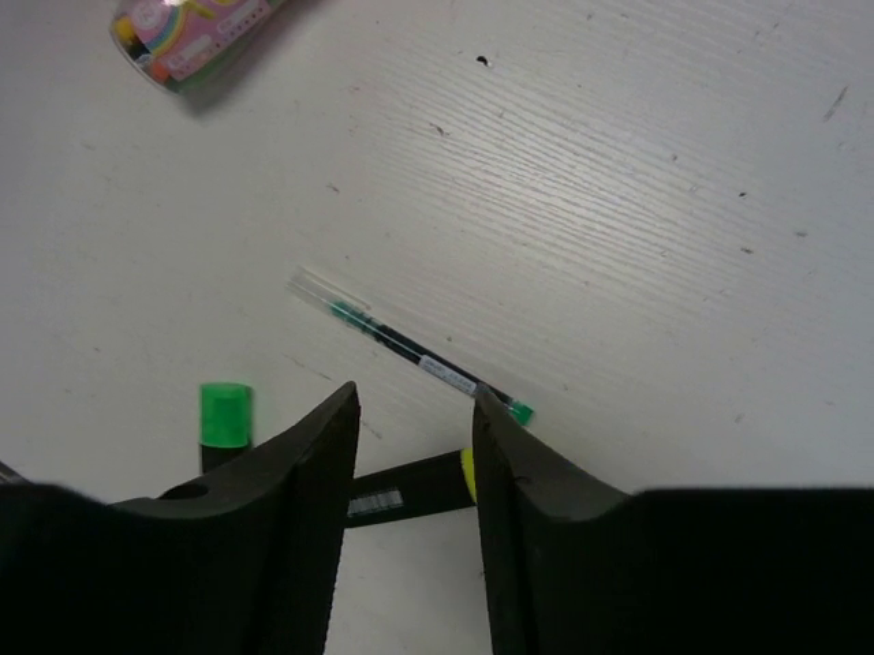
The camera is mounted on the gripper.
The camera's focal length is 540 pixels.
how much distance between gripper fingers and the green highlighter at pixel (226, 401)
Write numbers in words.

Seventeen centimetres

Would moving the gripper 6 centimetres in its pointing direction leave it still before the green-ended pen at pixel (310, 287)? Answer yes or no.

Yes

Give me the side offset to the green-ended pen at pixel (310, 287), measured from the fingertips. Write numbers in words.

Left six centimetres

